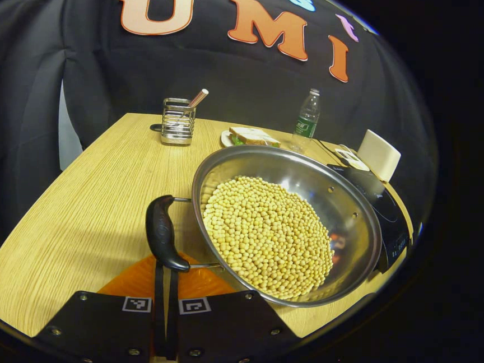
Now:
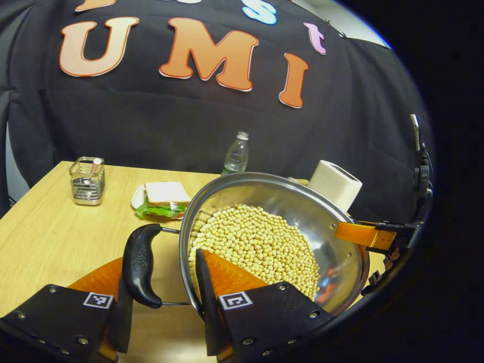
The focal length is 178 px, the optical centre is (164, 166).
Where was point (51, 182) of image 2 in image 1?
[125, 128]
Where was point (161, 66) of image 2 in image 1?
[229, 31]
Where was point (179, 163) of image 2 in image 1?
[245, 122]
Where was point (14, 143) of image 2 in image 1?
[69, 99]
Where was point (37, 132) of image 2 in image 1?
[93, 90]
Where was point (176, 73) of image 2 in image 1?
[243, 38]
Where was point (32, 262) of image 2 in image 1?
[128, 201]
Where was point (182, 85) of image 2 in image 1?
[248, 49]
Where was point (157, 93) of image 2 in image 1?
[226, 53]
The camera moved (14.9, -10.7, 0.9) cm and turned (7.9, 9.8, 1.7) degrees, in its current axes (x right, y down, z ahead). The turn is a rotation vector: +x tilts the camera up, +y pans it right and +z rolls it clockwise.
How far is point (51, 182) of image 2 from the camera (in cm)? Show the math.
Same point in image 1: (125, 128)
Lens distortion: too large to triangulate
Depth ≈ 46.3 cm
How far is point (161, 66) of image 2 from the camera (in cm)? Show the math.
Same point in image 1: (229, 31)
Lens distortion: too large to triangulate
Depth ≈ 54.1 cm
